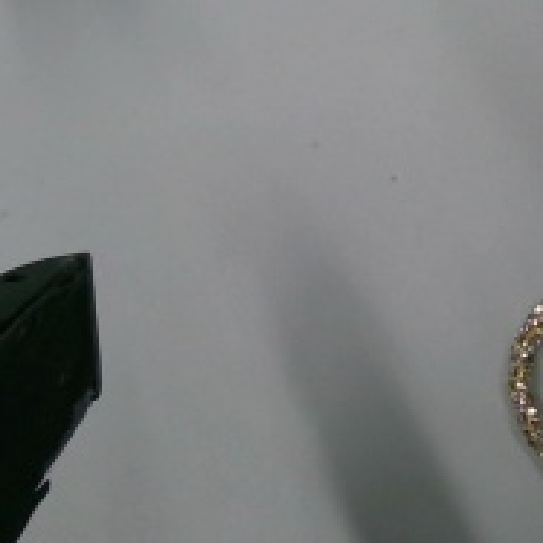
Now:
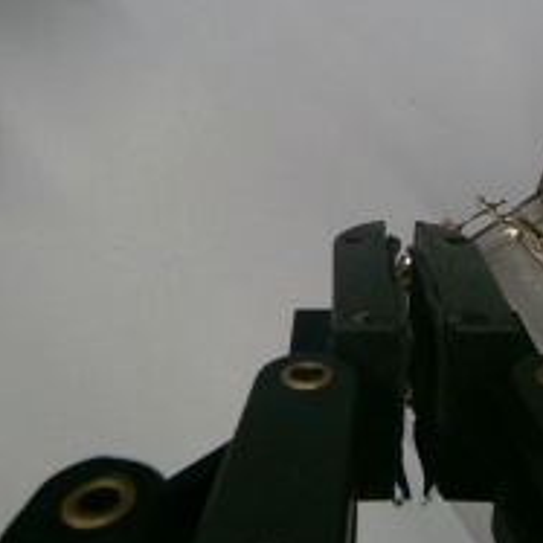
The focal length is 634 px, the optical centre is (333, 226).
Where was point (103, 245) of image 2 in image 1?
[291, 135]
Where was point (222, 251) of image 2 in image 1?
[494, 174]
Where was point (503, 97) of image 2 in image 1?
out of view
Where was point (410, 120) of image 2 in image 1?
out of view
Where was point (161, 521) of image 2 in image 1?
on the gripper
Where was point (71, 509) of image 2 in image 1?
on the gripper
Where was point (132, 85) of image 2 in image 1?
out of view
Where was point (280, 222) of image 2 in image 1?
out of view
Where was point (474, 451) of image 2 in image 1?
on the gripper
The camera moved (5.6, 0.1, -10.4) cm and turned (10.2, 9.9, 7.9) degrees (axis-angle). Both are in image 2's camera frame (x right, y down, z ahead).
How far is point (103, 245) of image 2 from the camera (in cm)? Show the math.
Match in image 1: (291, 135)
Lens distortion: small
Corrected for the turn = (291, 135) rotated by (-10.2, -9.9, -7.9) degrees = (175, 262)
Shift in x = 175 - 103 = 72 px
Pixels from centre = 175 - 333 = -158 px
Depth = (focal length * move right - pixels from centre * move ahead) / shift = (634 * 5.6 - (-158) * (-10.4)) / 72 = (3550.4 - 1643.2) / 72 = 1907.2 / 72 = 26.5 cm
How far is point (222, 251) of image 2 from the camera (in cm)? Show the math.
Match in image 1: (494, 174)
Lens distortion: small
Corrected for the turn = (494, 174) rotated by (-10.2, -9.9, -7.9) degrees = (380, 273)
Shift in x = 380 - 222 = 158 px
Pixels from centre = 380 - 333 = 47 px
Depth = (focal length * move right - pixels from centre * move ahead) / shift = (634 * 5.6 - 47 * (-10.4)) / 158 = (3550.4 - (-488.8)) / 158 = 4039.2 / 158 = 25.6 cm
